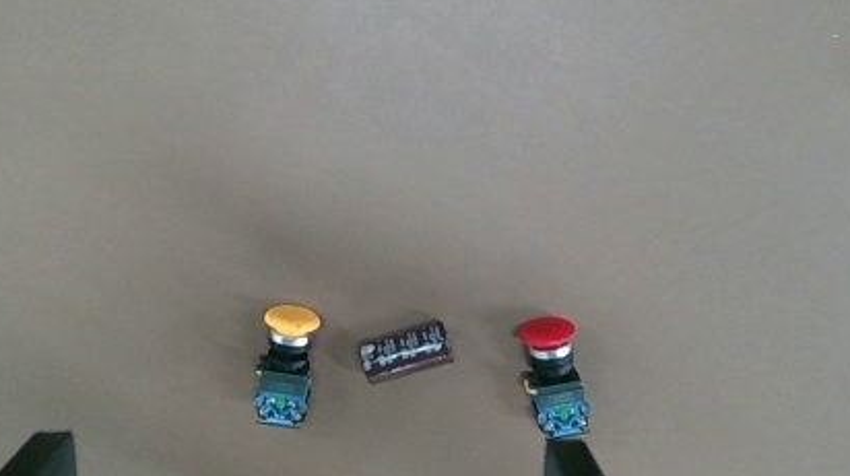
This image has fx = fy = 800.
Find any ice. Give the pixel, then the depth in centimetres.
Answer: No ice in view, so I can't say.
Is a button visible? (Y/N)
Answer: Y
